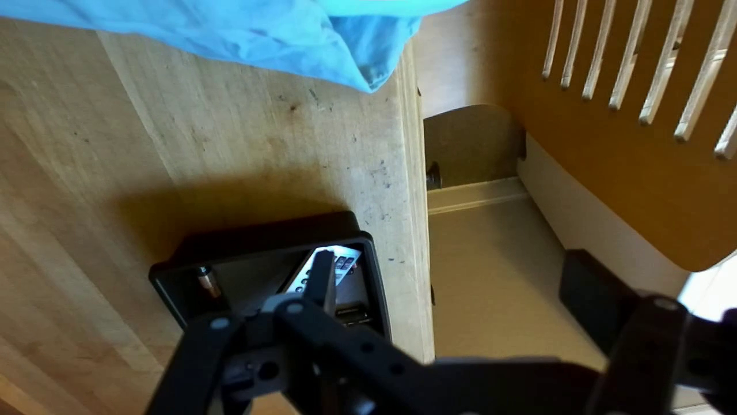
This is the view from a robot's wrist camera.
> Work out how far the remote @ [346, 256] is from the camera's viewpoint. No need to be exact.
From where the picture was taken, the remote @ [346, 256] is about 33 cm away.
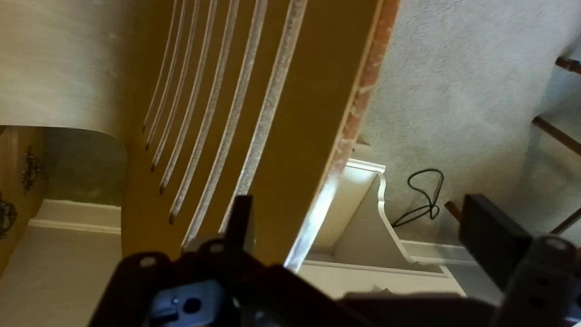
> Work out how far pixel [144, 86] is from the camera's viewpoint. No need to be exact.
From where the picture was taken, pixel [144, 86] is about 48 cm away.
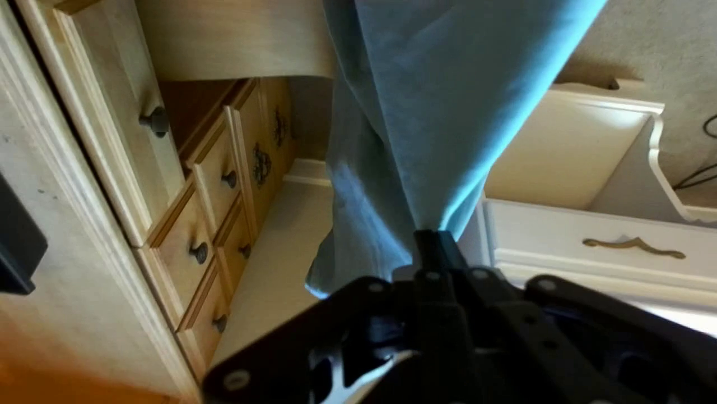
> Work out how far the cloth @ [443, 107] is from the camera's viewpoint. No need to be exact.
From where the picture was taken, the cloth @ [443, 107] is about 15 cm away.
